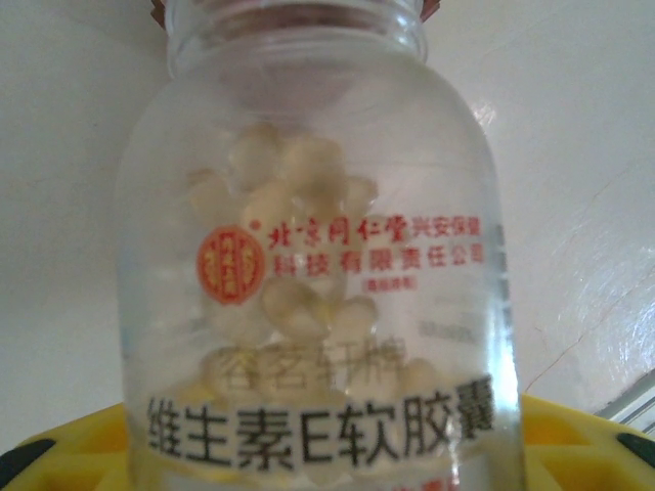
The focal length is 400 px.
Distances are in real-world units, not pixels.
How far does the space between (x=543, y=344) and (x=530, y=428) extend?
5.20 inches

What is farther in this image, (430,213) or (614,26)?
(614,26)

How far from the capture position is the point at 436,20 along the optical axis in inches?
4.32

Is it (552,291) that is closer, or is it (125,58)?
(125,58)

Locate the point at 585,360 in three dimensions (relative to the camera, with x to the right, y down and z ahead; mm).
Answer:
(132, 59, 204)

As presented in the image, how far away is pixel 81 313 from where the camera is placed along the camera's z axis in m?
0.114

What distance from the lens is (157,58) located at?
0.094 meters

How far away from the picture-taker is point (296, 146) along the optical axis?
62mm

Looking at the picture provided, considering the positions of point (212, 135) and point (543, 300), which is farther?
point (543, 300)

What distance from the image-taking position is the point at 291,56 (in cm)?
6.8

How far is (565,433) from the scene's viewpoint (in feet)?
0.226

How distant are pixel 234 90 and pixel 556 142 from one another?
12.0cm

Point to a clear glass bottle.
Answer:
(318,308)

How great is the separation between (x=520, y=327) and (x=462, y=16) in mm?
128

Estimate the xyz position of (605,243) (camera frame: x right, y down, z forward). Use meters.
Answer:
(0.118, 0.000, 0.170)

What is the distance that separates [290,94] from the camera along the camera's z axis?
0.214ft

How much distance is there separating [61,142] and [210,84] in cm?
5.0

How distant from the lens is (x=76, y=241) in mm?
106
